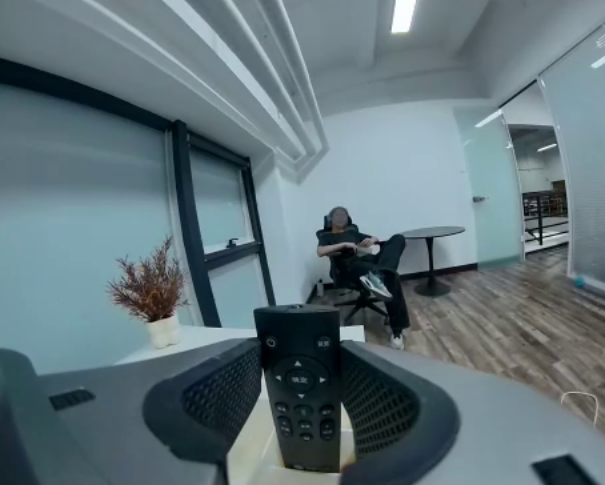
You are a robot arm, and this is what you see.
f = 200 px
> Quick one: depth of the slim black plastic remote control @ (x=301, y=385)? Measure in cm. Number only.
9.2
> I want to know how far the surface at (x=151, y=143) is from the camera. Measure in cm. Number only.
93.8
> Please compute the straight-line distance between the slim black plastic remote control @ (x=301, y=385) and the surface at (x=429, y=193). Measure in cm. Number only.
301.4
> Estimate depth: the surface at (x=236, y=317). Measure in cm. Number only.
151.3
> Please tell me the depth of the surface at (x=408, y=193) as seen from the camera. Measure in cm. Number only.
251.5
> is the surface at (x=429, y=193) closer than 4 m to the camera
yes
